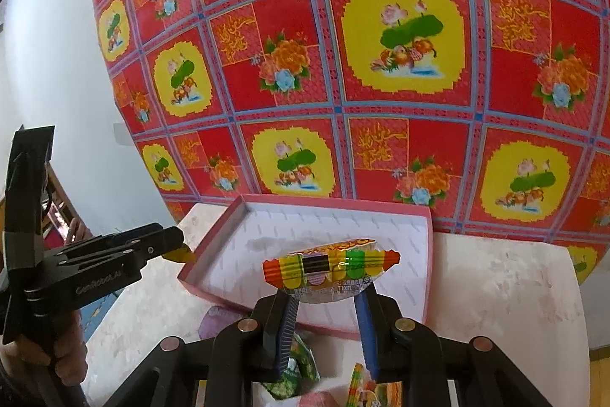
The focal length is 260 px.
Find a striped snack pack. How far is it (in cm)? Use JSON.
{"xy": [331, 273], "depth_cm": 9.5}
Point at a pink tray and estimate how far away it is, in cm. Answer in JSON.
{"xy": [260, 227], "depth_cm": 36.9}
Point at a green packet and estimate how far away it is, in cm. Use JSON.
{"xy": [300, 368], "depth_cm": 18.2}
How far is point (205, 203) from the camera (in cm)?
45.3
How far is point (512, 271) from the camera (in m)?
0.240
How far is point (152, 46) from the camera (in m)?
0.258
